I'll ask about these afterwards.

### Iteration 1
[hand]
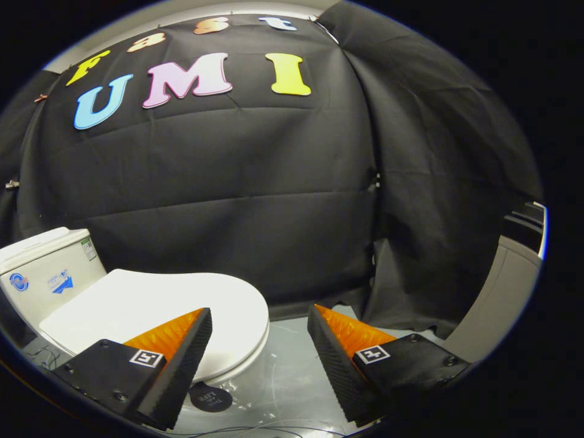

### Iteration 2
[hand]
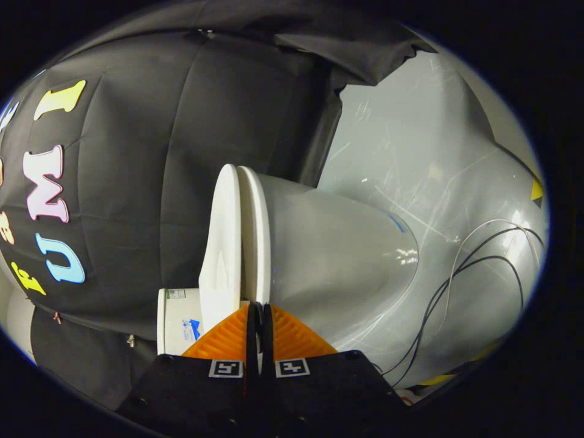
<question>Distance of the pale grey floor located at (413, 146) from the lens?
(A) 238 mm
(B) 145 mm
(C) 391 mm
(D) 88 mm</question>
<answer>C</answer>
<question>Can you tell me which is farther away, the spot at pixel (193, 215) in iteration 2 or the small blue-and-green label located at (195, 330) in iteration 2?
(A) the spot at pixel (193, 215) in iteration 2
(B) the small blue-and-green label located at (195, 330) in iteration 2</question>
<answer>A</answer>
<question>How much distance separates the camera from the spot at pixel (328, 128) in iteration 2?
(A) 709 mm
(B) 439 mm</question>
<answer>A</answer>
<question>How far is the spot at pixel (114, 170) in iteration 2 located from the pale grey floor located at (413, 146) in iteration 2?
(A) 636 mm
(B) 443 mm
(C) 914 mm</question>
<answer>C</answer>
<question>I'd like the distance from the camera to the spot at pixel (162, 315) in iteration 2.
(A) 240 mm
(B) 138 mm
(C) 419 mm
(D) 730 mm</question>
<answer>C</answer>
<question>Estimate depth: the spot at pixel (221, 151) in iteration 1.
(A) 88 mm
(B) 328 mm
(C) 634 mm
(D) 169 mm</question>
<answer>C</answer>
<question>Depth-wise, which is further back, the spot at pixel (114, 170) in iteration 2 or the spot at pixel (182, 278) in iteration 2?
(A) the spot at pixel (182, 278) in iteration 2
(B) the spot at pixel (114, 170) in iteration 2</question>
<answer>A</answer>
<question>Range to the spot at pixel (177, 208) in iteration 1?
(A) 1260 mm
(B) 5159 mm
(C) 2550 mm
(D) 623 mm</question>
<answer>D</answer>
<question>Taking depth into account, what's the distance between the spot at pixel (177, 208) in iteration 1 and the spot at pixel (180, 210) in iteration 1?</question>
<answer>12 mm</answer>
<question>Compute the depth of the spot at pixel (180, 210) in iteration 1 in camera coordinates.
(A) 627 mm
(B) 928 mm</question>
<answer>A</answer>
